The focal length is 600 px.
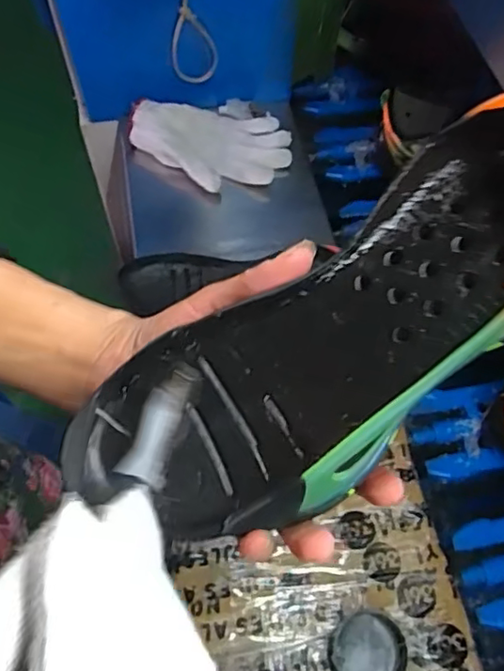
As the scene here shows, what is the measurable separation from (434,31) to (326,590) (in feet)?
2.374

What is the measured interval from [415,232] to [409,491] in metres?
0.385

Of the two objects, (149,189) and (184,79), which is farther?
(149,189)

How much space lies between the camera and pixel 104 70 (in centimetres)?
77.7

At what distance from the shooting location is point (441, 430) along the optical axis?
629 millimetres

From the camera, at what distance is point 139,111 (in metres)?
0.758

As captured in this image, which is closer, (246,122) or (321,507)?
(321,507)

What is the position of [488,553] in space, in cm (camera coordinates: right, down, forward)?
(22.9, 21.0, 57.7)

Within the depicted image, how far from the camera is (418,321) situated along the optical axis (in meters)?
0.236

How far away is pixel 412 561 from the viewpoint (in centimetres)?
53.8

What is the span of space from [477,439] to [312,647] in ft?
0.881

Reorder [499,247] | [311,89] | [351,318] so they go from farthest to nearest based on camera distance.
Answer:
[311,89] > [351,318] > [499,247]

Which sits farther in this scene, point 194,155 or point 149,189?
point 149,189

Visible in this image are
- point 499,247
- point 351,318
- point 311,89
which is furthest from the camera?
point 311,89

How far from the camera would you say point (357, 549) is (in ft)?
1.783

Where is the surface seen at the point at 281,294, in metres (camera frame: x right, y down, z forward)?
(0.013, -0.018, 0.262)

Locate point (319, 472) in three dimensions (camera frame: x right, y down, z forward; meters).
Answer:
(0.025, 0.050, 0.224)

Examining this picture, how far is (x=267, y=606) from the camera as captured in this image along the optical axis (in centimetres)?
52.2

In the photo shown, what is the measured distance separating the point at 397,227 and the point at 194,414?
0.397ft

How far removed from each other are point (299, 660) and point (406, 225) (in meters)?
0.404

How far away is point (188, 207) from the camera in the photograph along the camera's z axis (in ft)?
3.174

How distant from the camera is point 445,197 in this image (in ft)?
0.799

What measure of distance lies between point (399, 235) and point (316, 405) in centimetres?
8.0
